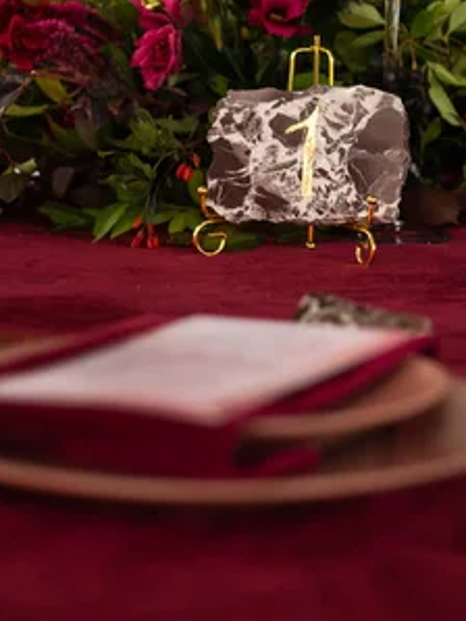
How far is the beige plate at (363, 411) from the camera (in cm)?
42.3
